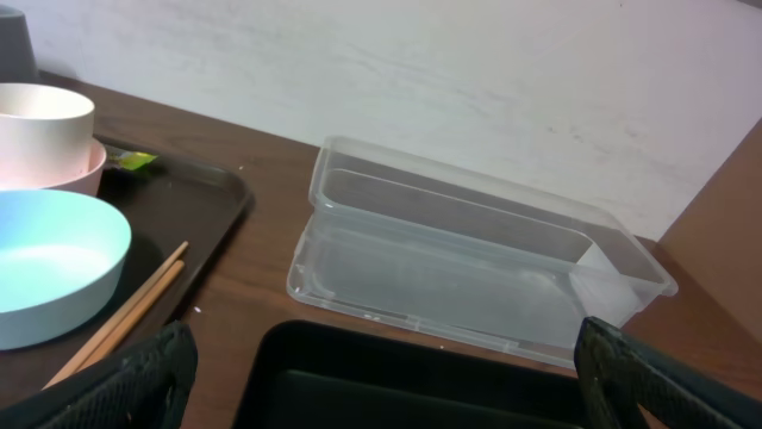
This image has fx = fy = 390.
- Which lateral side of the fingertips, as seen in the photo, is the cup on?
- Left
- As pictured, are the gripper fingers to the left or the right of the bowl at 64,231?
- Right
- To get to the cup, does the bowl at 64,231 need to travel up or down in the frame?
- Up
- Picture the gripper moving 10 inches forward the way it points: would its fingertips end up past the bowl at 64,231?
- Yes
